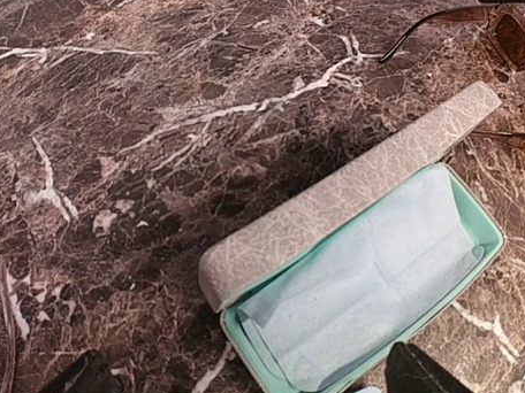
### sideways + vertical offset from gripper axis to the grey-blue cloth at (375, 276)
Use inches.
2.6 in right, 1.8 in down.

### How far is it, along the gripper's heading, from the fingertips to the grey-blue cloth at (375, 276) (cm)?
About 9.0 cm.

